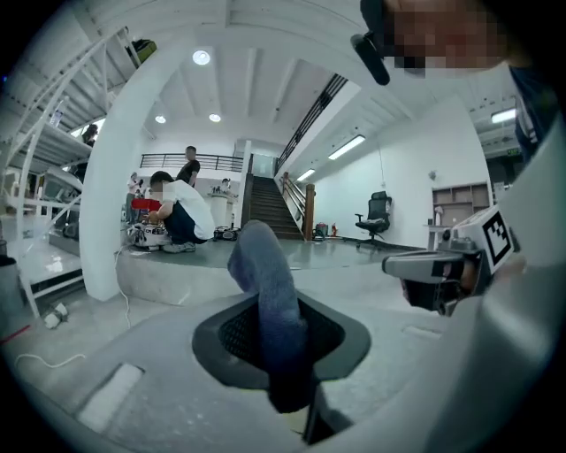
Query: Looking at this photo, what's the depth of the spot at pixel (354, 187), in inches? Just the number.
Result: 126.5
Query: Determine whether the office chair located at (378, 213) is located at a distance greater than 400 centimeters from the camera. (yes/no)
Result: no
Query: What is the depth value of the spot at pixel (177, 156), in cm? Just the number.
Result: 539.3
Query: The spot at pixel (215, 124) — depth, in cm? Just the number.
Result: 569.1
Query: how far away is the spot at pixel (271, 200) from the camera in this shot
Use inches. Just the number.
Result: 173.9
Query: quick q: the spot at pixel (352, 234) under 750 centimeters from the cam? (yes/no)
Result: yes
